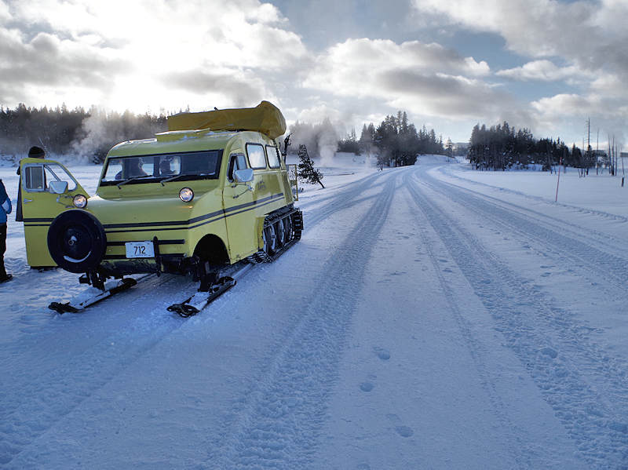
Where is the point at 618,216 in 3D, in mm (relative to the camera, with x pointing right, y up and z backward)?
(9674, 573, -11242)

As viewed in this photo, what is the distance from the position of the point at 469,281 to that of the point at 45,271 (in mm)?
7827

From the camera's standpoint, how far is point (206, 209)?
195 inches

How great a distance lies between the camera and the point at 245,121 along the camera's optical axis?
26.3 ft

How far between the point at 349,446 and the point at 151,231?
3.54 metres

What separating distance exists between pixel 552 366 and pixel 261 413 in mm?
2718

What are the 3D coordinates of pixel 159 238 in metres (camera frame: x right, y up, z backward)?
(-2.01, -0.05, -4.61)

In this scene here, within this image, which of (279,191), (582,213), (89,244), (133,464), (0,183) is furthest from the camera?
(582,213)

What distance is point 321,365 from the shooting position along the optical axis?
3467mm

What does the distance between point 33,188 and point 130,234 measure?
2.82 metres

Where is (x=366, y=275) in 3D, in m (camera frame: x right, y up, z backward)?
(0.91, -0.71, -6.16)

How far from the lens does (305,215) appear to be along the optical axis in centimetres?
1395

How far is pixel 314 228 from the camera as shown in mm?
11008

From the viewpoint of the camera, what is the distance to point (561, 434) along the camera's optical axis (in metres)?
2.53

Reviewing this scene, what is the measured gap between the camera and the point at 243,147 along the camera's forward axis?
664cm

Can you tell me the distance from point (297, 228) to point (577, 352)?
6725 mm

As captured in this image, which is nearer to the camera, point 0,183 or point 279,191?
point 0,183

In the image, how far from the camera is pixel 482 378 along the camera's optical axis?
3188 millimetres

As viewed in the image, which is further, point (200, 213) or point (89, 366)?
point (200, 213)

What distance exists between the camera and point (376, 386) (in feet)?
10.3

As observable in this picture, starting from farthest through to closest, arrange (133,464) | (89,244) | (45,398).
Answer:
(89,244)
(45,398)
(133,464)

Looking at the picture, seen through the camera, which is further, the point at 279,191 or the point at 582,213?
the point at 582,213

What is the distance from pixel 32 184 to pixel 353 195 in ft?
53.8
